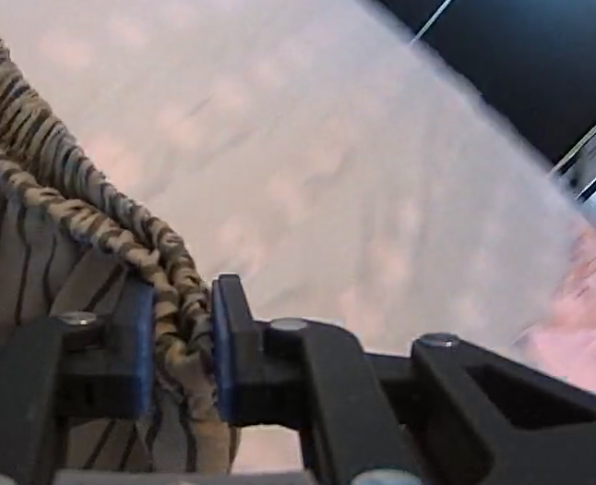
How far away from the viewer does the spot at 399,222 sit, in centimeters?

From the viewpoint of this photo, the spot at 399,222 is 107.2 centimeters away.

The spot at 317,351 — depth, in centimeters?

In this image, the depth of the spot at 317,351 is roughly 9.3 centimeters.

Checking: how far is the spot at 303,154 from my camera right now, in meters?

The spot at 303,154 has a depth from the camera of 1.025 meters.

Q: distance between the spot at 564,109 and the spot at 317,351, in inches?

In the real scene, the spot at 564,109 and the spot at 317,351 are separated by 105.0 inches, point to point.

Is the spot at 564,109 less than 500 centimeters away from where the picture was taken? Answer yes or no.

Yes.

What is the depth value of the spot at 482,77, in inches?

The distance between the lens and the spot at 482,77 is 101.5 inches.

